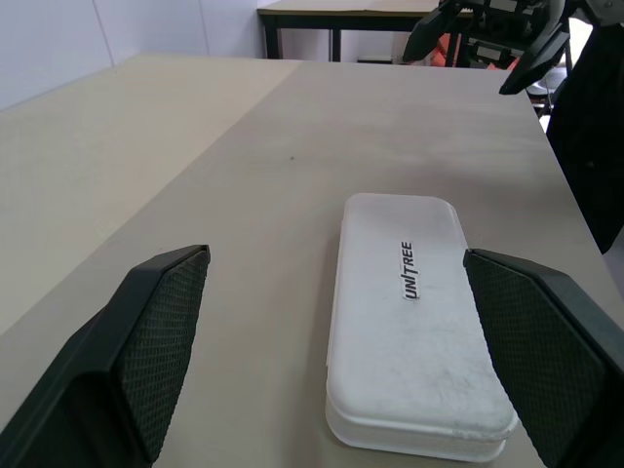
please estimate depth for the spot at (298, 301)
24.8 cm
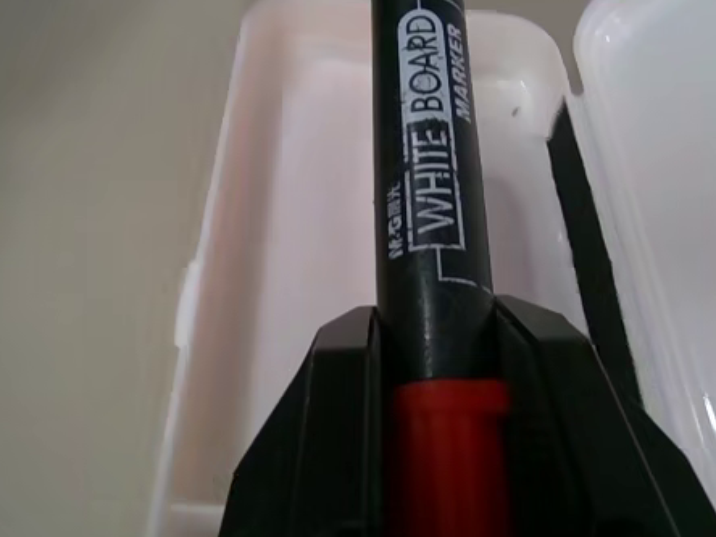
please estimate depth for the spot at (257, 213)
16.9 cm
